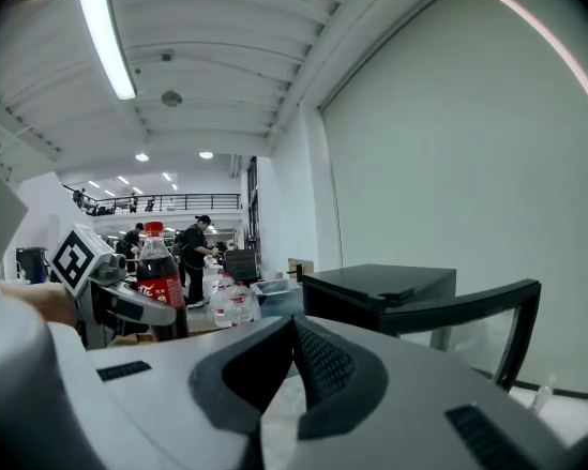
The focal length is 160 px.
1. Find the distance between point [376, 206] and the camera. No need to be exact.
It's roughly 39 in from the lens.
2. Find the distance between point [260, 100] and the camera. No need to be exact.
It's roughly 62 in from the lens.
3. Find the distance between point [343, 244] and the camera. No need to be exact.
It's roughly 53 in from the lens.
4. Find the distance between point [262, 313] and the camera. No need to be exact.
It's roughly 43 in from the lens.
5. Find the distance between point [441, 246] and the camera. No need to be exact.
It's roughly 24 in from the lens.
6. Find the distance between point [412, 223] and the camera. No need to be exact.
It's roughly 30 in from the lens.
